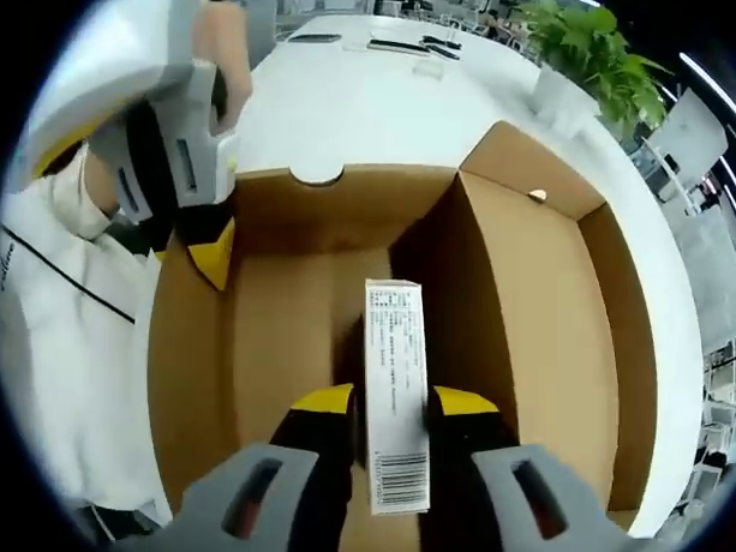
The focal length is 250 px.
Input: distance camera point [572, 270]
Output: Somewhere near 132 mm.
Input: Give the depth of point [297, 365] relative to the camera.
Output: 165 mm or so.
Input: What's the distance to point [283, 155] from the camera position?
Output: It's 249 mm away.
Input: From the camera, how far is point [434, 136]?
Output: It's roughly 280 mm from the lens.
Input: I'm trying to tell which is farther from the camera, point [253, 202] or point [434, 273].
Output: It's point [434, 273].
Input: Tell me the distance from the viewpoint to point [395, 229].
Output: About 175 mm.
Input: What distance is there between point [434, 273] and point [572, 270]?
Output: approx 101 mm
